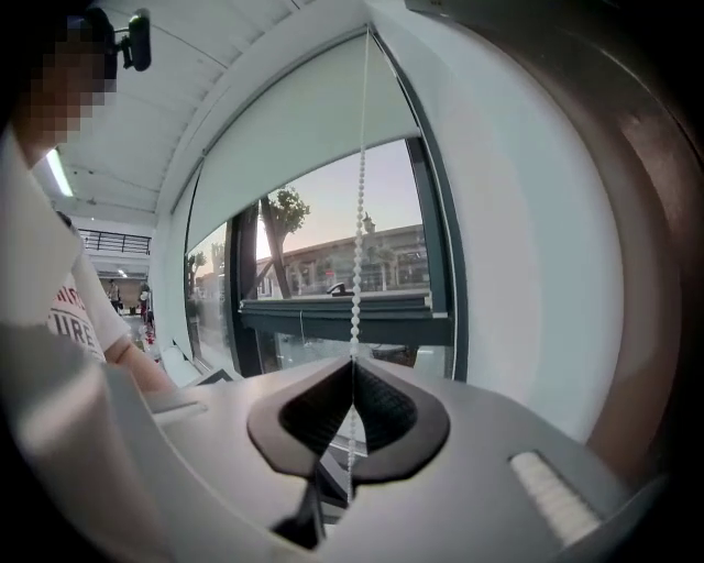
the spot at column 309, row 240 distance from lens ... 595 mm
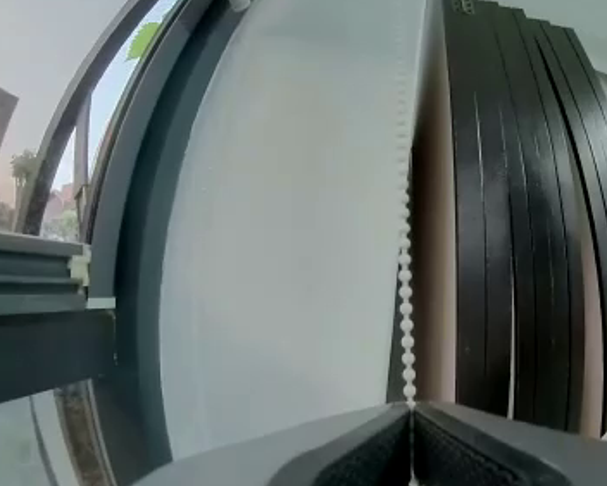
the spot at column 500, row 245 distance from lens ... 213 mm
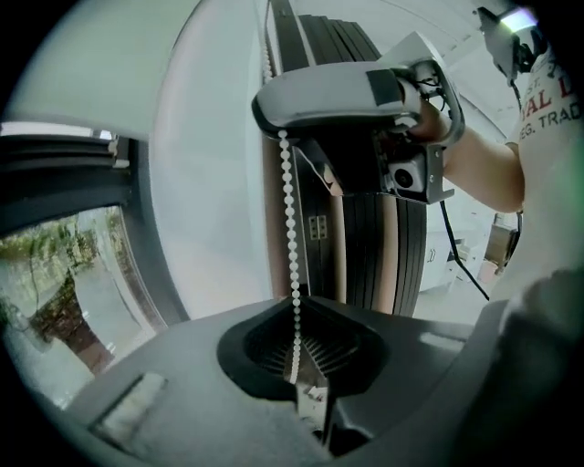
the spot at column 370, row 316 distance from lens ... 64 mm
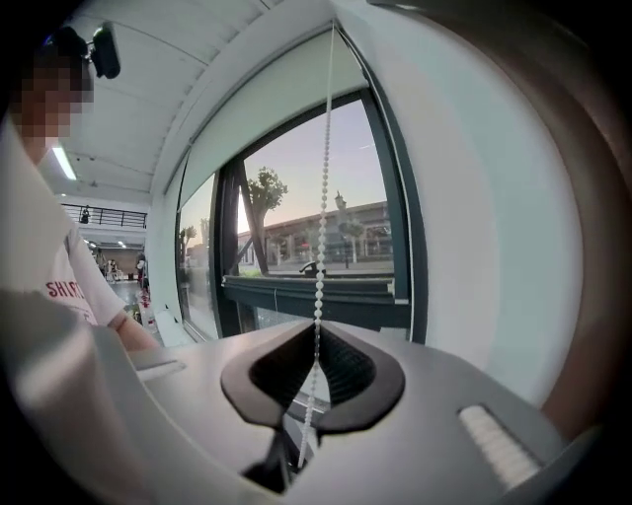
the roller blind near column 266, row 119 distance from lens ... 490 mm
